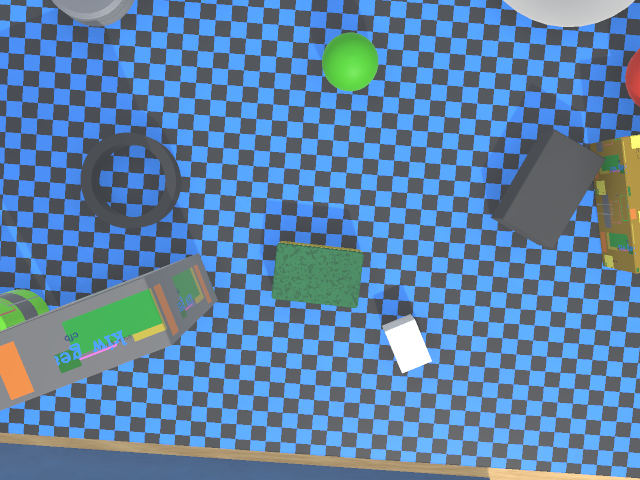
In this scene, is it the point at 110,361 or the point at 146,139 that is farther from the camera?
the point at 146,139

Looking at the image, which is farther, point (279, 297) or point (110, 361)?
point (279, 297)

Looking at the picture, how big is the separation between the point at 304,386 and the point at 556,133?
0.369 m

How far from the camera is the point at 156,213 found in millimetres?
634

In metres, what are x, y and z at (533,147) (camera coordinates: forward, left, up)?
(0.646, -0.223, 0.097)

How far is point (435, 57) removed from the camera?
0.647 m

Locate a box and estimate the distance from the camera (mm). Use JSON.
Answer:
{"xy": [548, 188], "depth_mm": 612}

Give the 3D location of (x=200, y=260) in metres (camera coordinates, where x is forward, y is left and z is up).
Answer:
(0.653, 0.126, -0.022)

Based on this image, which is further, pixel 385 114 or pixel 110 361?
pixel 385 114

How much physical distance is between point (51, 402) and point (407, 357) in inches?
15.26

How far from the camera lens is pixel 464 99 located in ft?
2.133

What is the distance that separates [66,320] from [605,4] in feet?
1.932

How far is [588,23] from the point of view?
62.4 centimetres

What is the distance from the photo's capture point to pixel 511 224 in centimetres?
61.8

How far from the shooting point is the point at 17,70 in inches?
25.53

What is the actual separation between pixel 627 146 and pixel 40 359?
543 millimetres

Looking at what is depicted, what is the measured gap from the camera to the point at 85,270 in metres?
0.662

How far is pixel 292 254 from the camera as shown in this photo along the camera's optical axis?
0.622 metres
